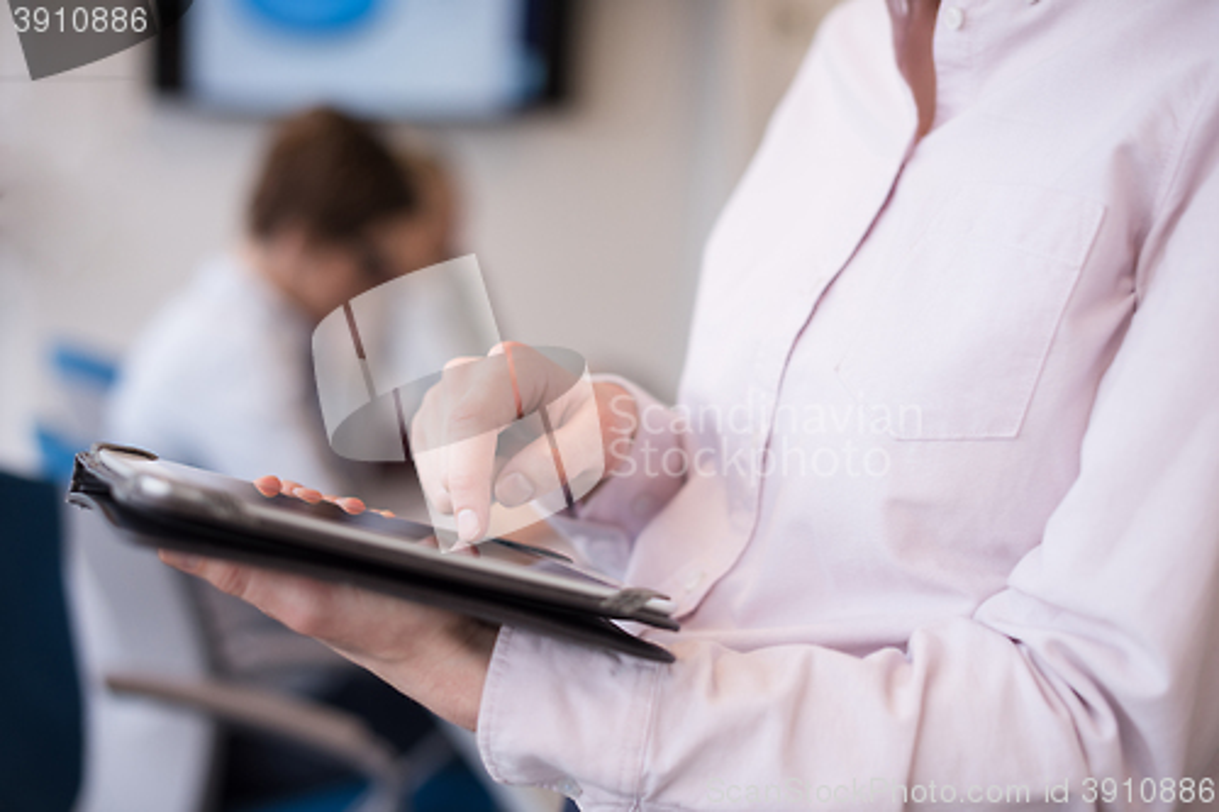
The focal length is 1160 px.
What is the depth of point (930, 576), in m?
0.53
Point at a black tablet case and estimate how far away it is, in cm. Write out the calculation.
Pixel: (366, 571)
Endpoints: (69, 493), (669, 654)
Apparent size = sqrt((669 - 69)^2 + (654 - 493)^2) = 621 px
Real size ≈ 22.8 cm
Depth = focal length * real size / apparent size = 1160 * 22.8 / 621 = 42.6 cm
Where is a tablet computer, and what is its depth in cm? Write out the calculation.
Pixel: (362, 552)
Endpoints: (74, 479), (674, 625)
Apparent size = sqrt((674 - 74)^2 + (625 - 479)^2) = 618 px
Real size ≈ 22.4 cm
Depth = focal length * real size / apparent size = 1160 * 22.4 / 618 = 42.0 cm
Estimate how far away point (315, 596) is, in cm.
45.3
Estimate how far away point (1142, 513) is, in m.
0.46
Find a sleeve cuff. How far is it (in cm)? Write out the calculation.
Pixel: (566, 718)
Endpoints: (488, 681), (642, 752)
Apparent size = sqrt((642 - 488)^2 + (752 - 681)^2) = 170 px
Real size ≈ 6.9 cm
Depth = focal length * real size / apparent size = 1160 * 6.9 / 170 = 47.1 cm
